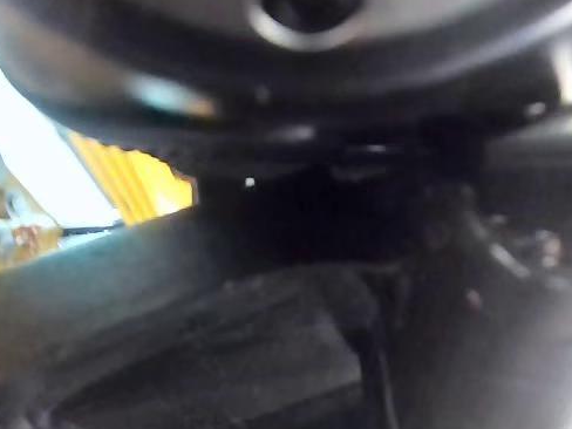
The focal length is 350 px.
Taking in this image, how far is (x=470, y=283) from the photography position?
4.9 centimetres

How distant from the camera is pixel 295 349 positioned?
63 millimetres

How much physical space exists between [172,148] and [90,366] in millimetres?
39

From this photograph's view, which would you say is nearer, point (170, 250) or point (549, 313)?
point (549, 313)

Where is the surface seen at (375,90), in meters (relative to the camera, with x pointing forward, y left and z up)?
(0.052, -0.013, 0.018)

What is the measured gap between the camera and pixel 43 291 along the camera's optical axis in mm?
64

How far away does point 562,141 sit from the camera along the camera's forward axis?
0.164 ft

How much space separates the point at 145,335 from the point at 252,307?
18mm

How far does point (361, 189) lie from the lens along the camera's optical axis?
2.40 inches

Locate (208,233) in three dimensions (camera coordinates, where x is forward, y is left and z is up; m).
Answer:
(0.065, 0.014, -0.004)

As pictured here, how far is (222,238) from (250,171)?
1.3 centimetres

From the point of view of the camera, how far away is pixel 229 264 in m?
0.061

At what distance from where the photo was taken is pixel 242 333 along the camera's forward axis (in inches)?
2.42

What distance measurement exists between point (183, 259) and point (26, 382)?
0.030 m

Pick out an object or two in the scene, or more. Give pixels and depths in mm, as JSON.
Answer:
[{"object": "housing", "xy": [150, 381], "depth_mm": 61}]

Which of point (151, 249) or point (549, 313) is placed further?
point (151, 249)

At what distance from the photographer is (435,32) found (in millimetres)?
47
